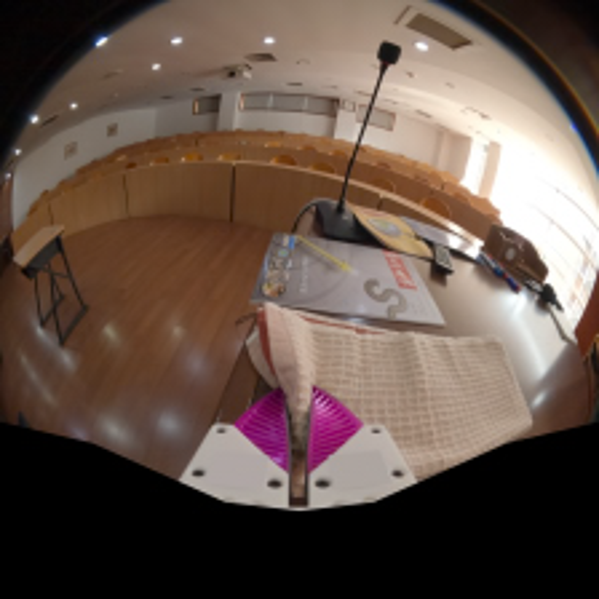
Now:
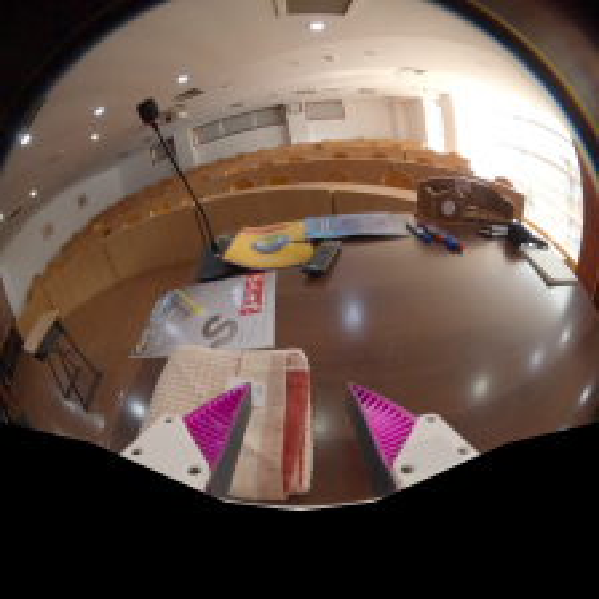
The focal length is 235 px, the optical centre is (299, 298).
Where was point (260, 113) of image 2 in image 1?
[314, 100]
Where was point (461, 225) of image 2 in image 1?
[512, 271]
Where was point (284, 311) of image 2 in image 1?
[436, 297]
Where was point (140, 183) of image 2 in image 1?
[174, 129]
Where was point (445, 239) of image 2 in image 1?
[509, 278]
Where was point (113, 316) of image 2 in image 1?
[115, 251]
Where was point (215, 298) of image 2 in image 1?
[359, 261]
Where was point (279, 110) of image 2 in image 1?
[333, 103]
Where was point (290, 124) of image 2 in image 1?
[338, 119]
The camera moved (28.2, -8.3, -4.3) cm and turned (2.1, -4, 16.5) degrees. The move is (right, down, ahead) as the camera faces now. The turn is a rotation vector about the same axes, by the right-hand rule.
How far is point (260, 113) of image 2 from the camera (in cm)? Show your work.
Same point in image 1: (314, 100)
Lens distortion: too large to triangulate
Depth ≈ 533.0 cm
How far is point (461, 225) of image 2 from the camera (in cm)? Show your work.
Same point in image 1: (512, 271)
Lens distortion: too large to triangulate
Depth ≈ 58.1 cm
